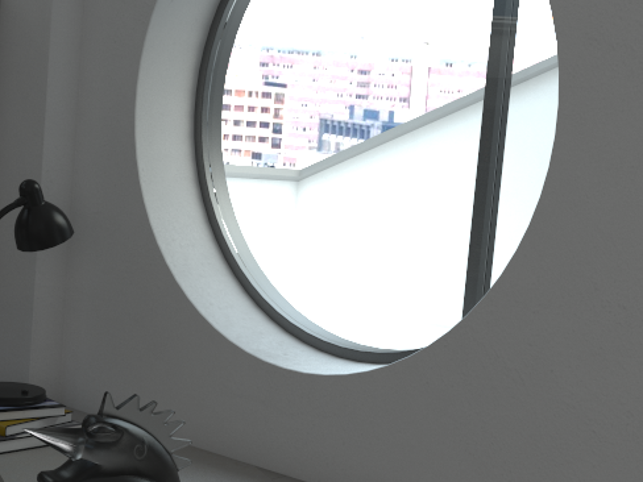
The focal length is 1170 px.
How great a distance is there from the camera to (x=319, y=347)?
11.6 ft

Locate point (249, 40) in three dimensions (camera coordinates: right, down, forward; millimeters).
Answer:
(-2030, -5662, 33147)

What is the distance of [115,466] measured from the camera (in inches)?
91.2

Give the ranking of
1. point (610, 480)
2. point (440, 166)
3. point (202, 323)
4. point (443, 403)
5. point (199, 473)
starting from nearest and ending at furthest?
1. point (610, 480)
2. point (443, 403)
3. point (199, 473)
4. point (202, 323)
5. point (440, 166)

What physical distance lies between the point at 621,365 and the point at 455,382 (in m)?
0.45

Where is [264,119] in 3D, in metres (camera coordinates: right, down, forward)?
(-1.64, -3.46, 33.38)

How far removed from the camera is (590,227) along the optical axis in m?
2.70

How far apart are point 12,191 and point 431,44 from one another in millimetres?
30528

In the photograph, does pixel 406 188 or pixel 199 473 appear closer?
pixel 199 473

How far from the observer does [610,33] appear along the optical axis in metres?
2.68

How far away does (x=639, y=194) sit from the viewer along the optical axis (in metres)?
2.63

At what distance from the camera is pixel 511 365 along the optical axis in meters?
2.83

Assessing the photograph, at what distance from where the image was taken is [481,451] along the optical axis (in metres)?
2.88

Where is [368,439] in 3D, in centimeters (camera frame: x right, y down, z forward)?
(12, 53, 310)

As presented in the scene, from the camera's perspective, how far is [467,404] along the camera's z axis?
115 inches

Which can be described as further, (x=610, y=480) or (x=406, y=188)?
(x=406, y=188)

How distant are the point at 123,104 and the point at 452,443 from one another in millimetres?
1551

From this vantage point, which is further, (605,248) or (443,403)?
(443,403)

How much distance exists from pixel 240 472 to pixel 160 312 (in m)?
0.61

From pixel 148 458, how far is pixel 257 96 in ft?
103

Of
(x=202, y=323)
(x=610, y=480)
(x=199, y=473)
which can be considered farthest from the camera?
(x=202, y=323)

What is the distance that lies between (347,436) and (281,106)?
3061cm

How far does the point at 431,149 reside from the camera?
23.3 metres
